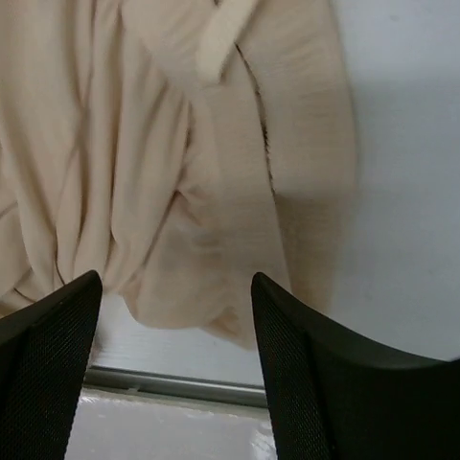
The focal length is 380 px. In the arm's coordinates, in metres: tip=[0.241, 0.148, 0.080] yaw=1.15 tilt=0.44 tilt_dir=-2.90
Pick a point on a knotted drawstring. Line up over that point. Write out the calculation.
Knotted drawstring: at (225, 28)
Going straight down, the gripper lands at: (212, 208)
Offset right in the picture ≈ 0.003 m
Offset up in the picture ≈ 0.084 m
Picture right, in the arm's axes = (cos(yaw), sin(yaw)) = (cos(1.15), sin(1.15)) = (0.408, 0.913)
Picture up, in the arm's axes = (-sin(yaw), cos(yaw)) = (-0.913, 0.408)
Move = offset right * picture right + offset up * picture up = 0.003 * (0.408, 0.913) + 0.084 * (-0.913, 0.408) = (-0.075, 0.037) m
Target = tip + move = (0.241, 0.148) + (-0.075, 0.037) = (0.166, 0.185) m
Distance to move = sqrt((-0.075)^2 + 0.037^2) = 0.084 m
Lined up already (within 0.02 m)? 0.084 >= 0.02, so no
